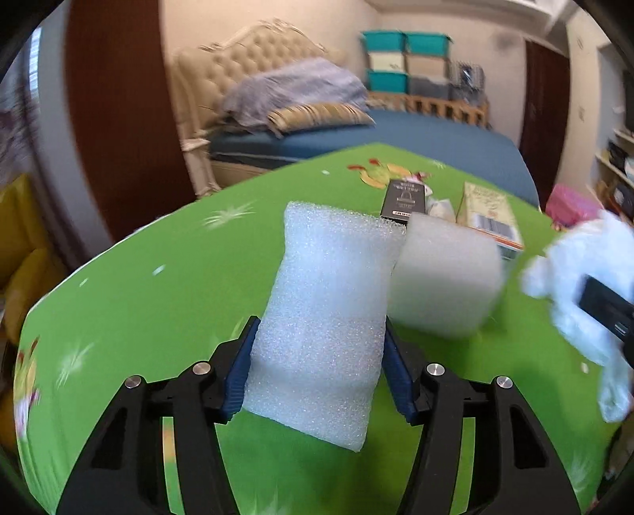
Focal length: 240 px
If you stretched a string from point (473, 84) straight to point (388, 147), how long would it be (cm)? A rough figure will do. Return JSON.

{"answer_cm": 288}

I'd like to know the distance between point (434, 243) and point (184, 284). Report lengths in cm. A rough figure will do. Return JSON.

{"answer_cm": 21}

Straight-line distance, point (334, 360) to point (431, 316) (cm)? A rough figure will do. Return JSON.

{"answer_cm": 8}

